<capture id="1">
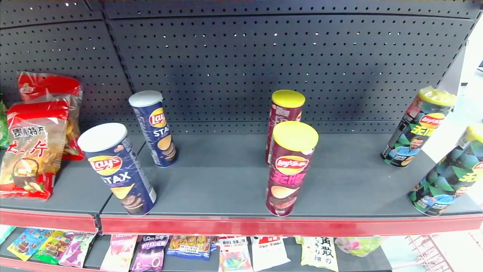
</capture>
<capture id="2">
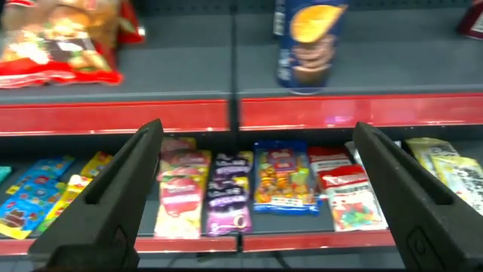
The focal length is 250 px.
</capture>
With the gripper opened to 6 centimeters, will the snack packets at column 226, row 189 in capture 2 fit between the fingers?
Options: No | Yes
No
